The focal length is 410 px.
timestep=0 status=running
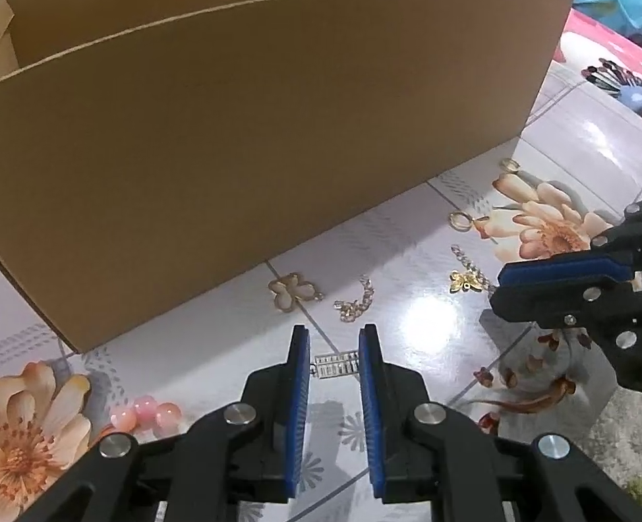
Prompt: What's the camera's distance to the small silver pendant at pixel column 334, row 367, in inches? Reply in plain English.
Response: The depth of the small silver pendant at pixel column 334, row 367 is 5.8 inches.

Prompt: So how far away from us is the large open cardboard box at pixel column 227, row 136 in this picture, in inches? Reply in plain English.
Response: Relative to the camera, the large open cardboard box at pixel column 227, row 136 sits at a depth of 4.4 inches.

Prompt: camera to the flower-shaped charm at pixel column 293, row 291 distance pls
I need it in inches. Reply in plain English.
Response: The flower-shaped charm at pixel column 293, row 291 lies at roughly 6.6 inches from the camera.

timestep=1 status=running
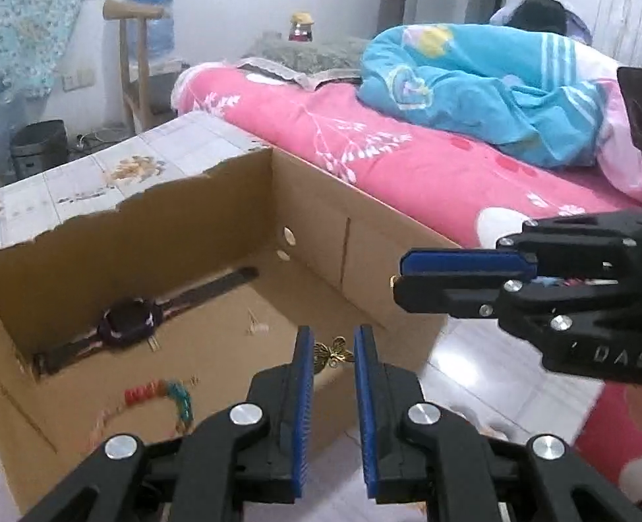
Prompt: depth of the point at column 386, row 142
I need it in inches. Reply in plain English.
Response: The point at column 386, row 142 lies at roughly 23.8 inches from the camera.

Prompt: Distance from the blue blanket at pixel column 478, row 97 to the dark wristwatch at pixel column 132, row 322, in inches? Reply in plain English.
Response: The distance of the dark wristwatch at pixel column 132, row 322 from the blue blanket at pixel column 478, row 97 is about 26.0 inches.

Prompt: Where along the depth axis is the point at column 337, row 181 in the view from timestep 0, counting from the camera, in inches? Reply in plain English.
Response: The estimated depth of the point at column 337, row 181 in the view from timestep 0 from the camera is 6.4 inches.

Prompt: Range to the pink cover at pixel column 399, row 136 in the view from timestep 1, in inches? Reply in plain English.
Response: Along the camera's viewing axis, the pink cover at pixel column 399, row 136 in the view from timestep 1 is 25.3 inches out.

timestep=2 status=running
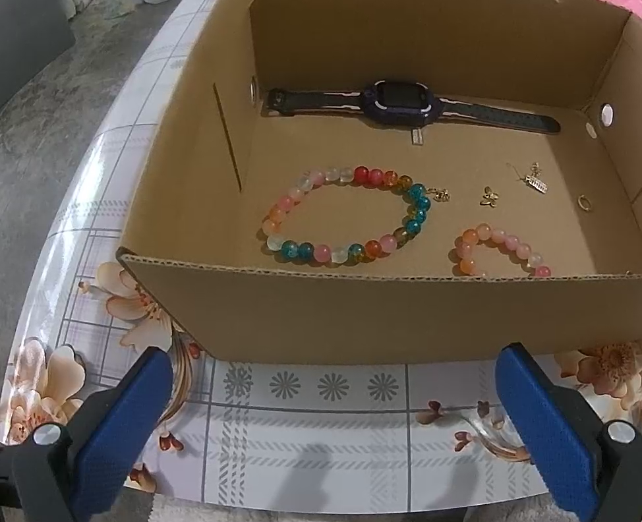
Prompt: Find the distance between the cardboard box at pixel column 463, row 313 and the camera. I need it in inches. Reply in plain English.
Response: Looking through the camera, the cardboard box at pixel column 463, row 313 is about 5.1 inches away.

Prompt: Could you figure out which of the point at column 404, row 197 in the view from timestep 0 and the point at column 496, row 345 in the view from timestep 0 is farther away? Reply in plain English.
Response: Of the point at column 404, row 197 in the view from timestep 0 and the point at column 496, row 345 in the view from timestep 0, the more remote from the camera is the point at column 404, row 197 in the view from timestep 0.

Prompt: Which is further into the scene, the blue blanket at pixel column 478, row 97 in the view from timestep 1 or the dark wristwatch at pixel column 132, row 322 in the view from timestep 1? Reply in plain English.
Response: Given the blue blanket at pixel column 478, row 97 in the view from timestep 1 and the dark wristwatch at pixel column 132, row 322 in the view from timestep 1, the farther one from the lens is the blue blanket.

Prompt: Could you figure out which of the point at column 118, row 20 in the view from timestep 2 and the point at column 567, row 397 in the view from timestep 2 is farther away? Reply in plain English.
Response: From the camera's viewpoint, the farther of the point at column 118, row 20 in the view from timestep 2 and the point at column 567, row 397 in the view from timestep 2 is the point at column 118, row 20 in the view from timestep 2.

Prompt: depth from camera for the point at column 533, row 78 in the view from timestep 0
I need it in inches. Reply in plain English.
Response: The z-distance from the camera to the point at column 533, row 78 in the view from timestep 0 is 8.0 inches.

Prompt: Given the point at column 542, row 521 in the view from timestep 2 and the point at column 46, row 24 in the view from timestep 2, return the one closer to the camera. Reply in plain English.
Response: Between the point at column 542, row 521 in the view from timestep 2 and the point at column 46, row 24 in the view from timestep 2, the one closer to the camera is the point at column 542, row 521 in the view from timestep 2.

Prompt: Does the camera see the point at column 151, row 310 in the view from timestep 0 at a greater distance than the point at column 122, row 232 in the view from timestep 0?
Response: yes

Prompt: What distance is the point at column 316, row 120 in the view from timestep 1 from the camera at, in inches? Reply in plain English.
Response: The z-distance from the camera to the point at column 316, row 120 in the view from timestep 1 is 25.4 inches.

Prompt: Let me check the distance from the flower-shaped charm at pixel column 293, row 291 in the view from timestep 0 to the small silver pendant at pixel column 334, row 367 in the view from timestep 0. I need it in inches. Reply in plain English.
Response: The estimated distance from the small silver pendant at pixel column 334, row 367 in the view from timestep 0 to the flower-shaped charm at pixel column 293, row 291 in the view from timestep 0 is 1.5 inches.

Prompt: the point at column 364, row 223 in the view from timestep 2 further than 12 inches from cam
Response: no

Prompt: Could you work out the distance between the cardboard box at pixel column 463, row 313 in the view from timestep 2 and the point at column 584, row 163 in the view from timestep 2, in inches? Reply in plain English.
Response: Measured in 3D, the distance from the cardboard box at pixel column 463, row 313 in the view from timestep 2 to the point at column 584, row 163 in the view from timestep 2 is 9.0 inches.

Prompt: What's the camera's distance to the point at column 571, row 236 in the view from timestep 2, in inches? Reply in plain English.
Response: The distance from the camera to the point at column 571, row 236 in the view from timestep 2 is 9.2 inches.

